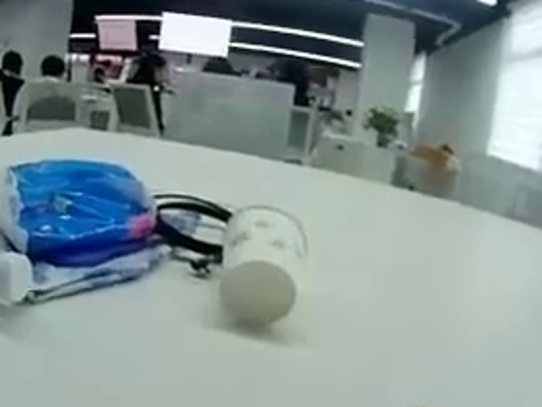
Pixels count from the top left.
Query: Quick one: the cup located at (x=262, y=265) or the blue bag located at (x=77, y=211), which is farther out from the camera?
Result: The blue bag
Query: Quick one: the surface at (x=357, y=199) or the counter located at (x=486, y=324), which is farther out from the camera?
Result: The surface at (x=357, y=199)
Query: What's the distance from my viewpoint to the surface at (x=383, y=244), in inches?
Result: ~23.3 inches
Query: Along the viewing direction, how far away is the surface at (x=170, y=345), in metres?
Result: ~0.250 metres
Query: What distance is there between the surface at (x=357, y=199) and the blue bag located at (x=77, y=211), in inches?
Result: ~25.9 inches
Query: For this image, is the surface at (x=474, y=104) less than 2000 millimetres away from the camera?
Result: No
